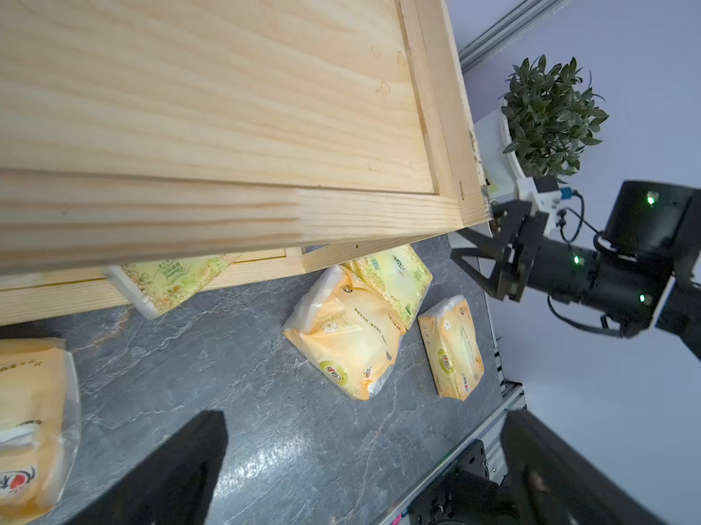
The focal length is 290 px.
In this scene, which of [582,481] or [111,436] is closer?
[582,481]

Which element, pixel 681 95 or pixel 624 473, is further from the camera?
pixel 624 473

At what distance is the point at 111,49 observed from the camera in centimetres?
8.1

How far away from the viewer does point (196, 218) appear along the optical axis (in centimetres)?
8.6

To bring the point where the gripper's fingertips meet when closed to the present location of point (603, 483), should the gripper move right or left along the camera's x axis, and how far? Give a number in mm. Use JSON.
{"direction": "right", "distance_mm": 53}

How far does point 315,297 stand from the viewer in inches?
12.65

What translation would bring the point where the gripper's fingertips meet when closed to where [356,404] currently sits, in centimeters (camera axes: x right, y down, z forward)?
(0.6, 11.8, 27.6)

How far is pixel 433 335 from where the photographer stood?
1.475ft

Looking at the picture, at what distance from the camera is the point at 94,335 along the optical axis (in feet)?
0.76

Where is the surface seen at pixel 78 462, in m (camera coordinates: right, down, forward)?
(-0.193, 0.133, 0.217)

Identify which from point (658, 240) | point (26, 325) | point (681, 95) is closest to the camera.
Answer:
point (26, 325)

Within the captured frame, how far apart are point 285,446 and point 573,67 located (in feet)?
2.13

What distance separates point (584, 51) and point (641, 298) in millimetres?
523

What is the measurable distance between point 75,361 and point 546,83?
66.0 cm

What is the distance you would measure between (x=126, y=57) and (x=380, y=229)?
0.326 ft

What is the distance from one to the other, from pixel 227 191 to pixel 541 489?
0.387 ft

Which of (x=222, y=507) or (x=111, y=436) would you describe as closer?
(x=111, y=436)

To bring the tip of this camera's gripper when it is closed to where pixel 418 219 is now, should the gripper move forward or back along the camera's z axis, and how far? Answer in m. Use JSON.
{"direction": "forward", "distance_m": 0.056}

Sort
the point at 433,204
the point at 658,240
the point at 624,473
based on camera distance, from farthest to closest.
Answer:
1. the point at 624,473
2. the point at 658,240
3. the point at 433,204

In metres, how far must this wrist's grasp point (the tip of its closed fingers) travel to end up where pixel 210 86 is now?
0.11

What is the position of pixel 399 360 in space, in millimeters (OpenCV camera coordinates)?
(72, 133, 431)

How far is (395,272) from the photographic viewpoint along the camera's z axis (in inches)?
15.30

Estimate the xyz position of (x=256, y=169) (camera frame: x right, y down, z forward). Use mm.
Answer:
(-32, -30, 103)

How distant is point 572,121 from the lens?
1.432ft

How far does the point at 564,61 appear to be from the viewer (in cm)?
55.7

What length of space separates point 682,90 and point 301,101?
66.9cm

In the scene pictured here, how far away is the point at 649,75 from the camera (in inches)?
18.67
